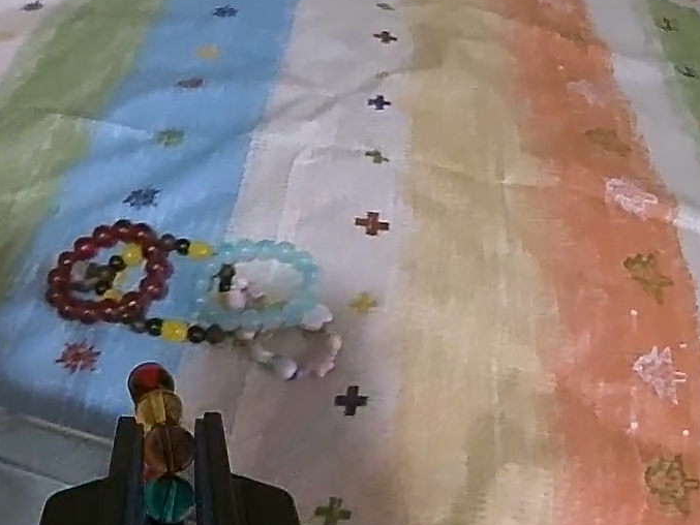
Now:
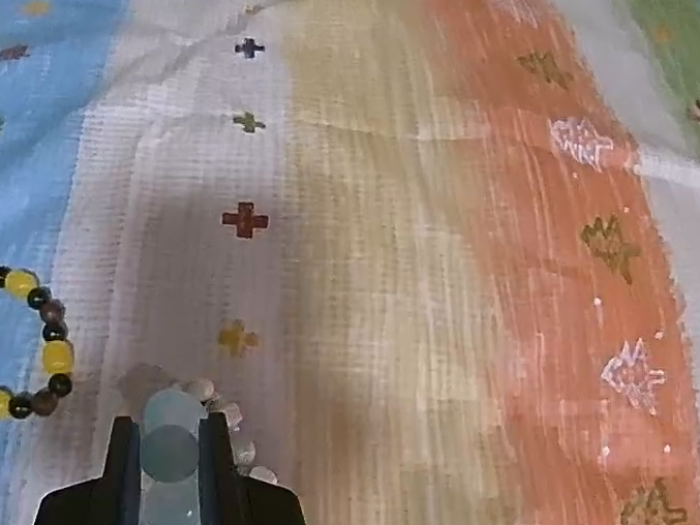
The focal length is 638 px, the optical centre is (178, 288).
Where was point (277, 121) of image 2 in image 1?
[398, 158]
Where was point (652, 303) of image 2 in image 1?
[679, 321]
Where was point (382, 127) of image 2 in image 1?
[476, 172]
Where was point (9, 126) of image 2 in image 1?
[189, 138]
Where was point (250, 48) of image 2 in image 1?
[380, 102]
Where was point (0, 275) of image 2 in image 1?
[183, 244]
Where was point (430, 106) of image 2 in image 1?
[515, 160]
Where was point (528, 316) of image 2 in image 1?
[578, 317]
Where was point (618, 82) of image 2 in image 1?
[668, 156]
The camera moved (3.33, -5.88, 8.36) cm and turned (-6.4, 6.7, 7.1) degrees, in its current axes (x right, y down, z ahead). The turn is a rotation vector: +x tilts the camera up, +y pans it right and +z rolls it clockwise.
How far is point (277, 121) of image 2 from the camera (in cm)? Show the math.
Same point in image 1: (398, 158)
Lens distortion: too large to triangulate
Estimated depth: about 31.0 cm
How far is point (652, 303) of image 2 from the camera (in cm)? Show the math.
Same point in image 1: (679, 321)
Lens distortion: too large to triangulate
Estimated depth: about 25.3 cm
